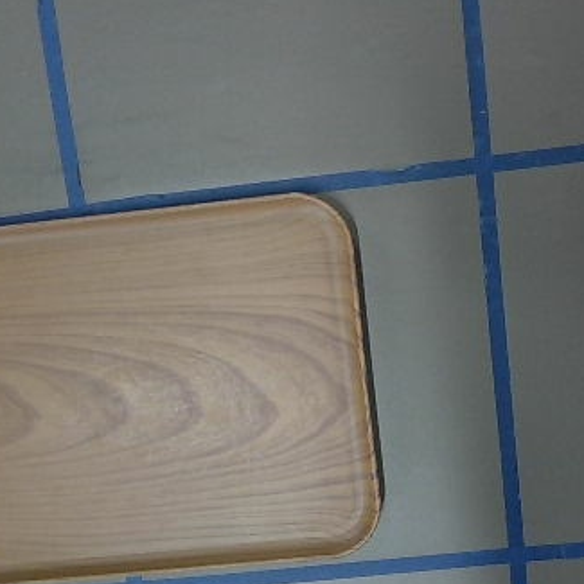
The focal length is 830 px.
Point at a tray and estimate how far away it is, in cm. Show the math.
Position in the image: (119, 392)
Endpoints: (94, 218), (133, 570)
Span in pixels = sqrt((133 - 94)^2 + (570 - 218)^2) = 354 px
Actual span: about 22.3 cm
Distance = focal length * actual span / span in pixels = 830 * 22.3 / 354 = 52.3 cm
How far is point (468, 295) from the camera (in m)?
0.50
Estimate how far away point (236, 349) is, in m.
0.51
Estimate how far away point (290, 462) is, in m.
0.52
